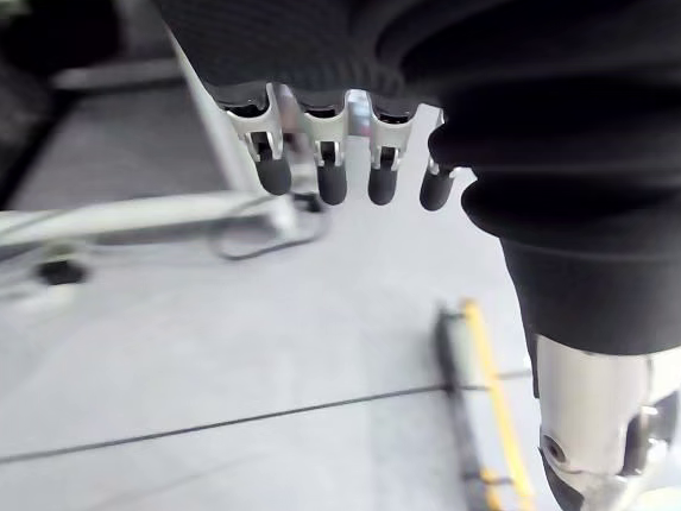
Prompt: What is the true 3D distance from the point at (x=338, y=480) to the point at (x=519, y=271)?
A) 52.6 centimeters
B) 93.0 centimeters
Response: A)

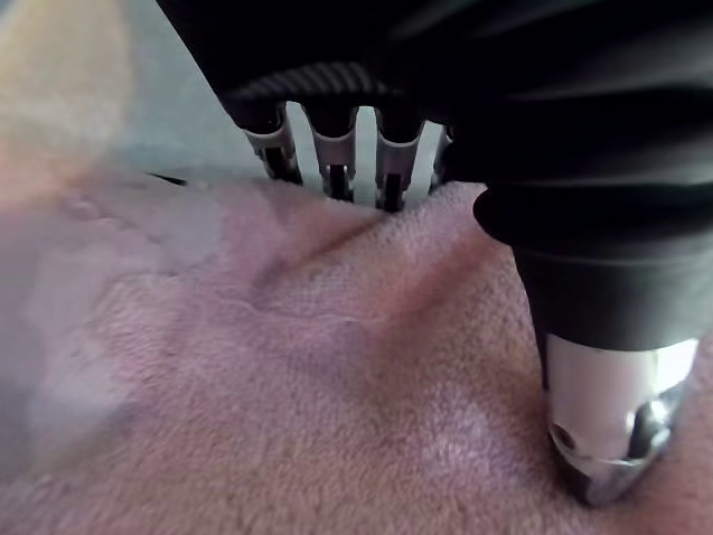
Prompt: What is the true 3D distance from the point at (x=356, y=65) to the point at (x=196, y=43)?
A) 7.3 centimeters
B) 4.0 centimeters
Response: B)

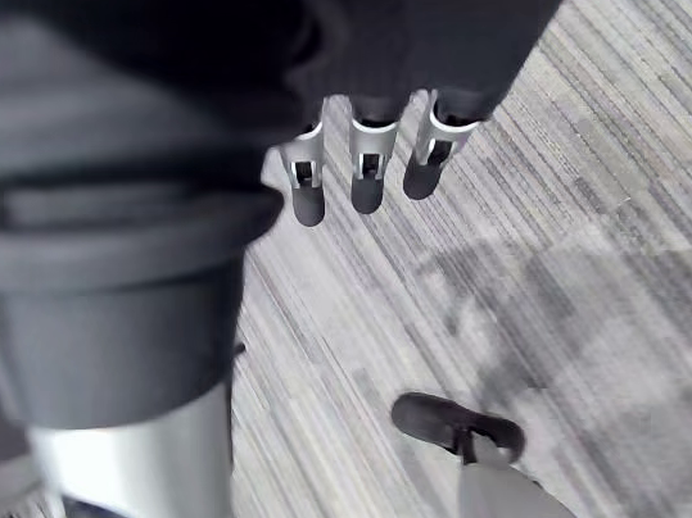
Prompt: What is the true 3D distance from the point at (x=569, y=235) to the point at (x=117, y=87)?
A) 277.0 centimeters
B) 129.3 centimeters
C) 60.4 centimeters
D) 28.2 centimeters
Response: C)

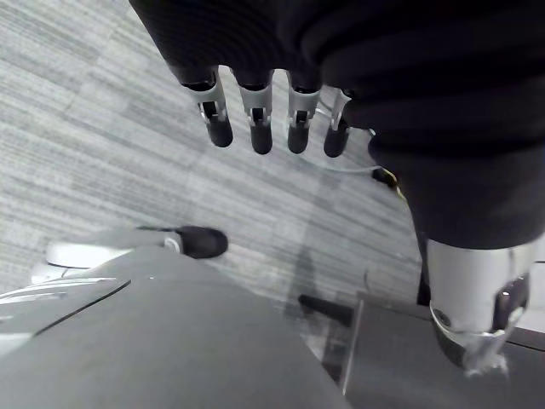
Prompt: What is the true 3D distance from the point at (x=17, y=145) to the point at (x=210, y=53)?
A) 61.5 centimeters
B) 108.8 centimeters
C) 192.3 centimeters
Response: A)

